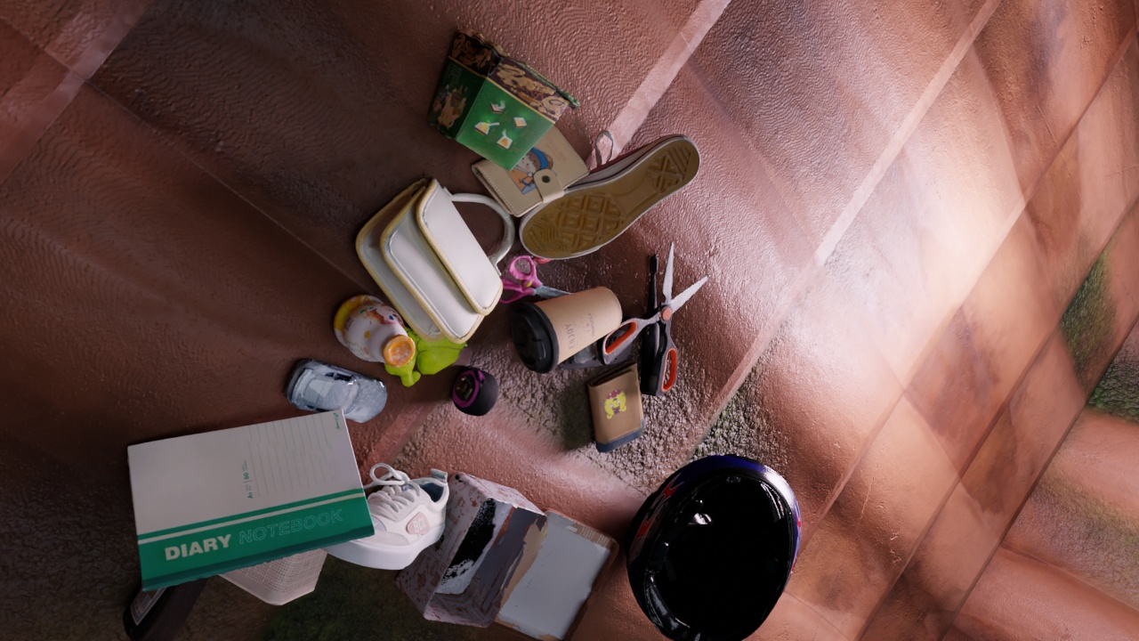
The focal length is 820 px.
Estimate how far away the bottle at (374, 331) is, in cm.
86.4
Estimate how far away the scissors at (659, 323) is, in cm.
115.1
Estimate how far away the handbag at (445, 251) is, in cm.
91.0
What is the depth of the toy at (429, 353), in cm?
95.3
